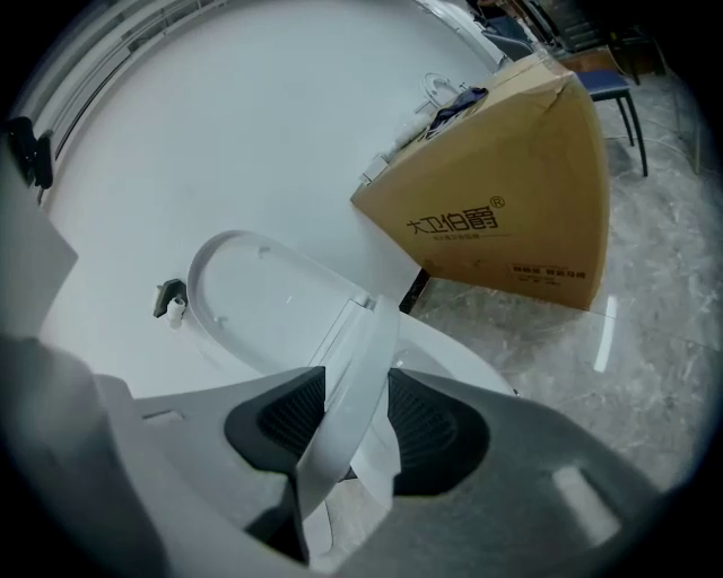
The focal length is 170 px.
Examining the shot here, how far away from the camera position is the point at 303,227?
68.9 centimetres

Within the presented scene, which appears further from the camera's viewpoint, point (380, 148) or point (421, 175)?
point (380, 148)

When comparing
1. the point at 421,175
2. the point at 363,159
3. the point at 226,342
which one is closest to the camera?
the point at 421,175

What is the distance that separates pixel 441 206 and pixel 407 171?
136 millimetres

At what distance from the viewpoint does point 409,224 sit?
2.036 ft

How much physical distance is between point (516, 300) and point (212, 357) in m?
1.274

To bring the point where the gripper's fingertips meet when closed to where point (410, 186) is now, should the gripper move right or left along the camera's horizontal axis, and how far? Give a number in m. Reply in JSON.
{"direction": "right", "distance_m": 0.152}

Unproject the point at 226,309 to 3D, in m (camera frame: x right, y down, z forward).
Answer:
(-0.409, 0.075, 0.446)

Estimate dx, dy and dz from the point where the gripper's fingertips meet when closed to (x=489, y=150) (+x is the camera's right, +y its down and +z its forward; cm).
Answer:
(24.0, -29.5, 10.6)

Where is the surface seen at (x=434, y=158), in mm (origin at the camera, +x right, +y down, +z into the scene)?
(164, -279, 307)

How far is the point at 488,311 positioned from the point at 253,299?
0.873 metres

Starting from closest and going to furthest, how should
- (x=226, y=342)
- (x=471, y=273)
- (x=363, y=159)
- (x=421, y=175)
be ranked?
(x=421, y=175), (x=226, y=342), (x=471, y=273), (x=363, y=159)

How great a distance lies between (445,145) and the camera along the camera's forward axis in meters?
0.261

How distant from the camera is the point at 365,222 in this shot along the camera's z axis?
0.790m

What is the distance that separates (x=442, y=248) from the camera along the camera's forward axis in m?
0.632

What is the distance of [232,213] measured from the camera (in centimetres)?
56.7

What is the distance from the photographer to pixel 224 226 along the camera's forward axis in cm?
56.3

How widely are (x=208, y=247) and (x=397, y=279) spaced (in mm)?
835

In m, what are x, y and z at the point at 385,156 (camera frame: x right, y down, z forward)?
(0.107, -0.526, 0.594)

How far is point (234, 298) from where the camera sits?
456mm

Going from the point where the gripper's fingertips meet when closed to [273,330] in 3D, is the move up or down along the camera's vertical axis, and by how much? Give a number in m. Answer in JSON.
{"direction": "down", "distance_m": 0.086}

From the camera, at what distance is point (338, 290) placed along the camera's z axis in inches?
21.12

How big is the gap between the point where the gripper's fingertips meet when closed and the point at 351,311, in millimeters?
421

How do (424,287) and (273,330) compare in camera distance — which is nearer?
(273,330)

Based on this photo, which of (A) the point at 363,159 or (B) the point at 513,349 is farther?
(A) the point at 363,159

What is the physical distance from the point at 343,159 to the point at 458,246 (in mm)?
635

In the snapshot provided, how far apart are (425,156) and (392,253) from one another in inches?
22.56
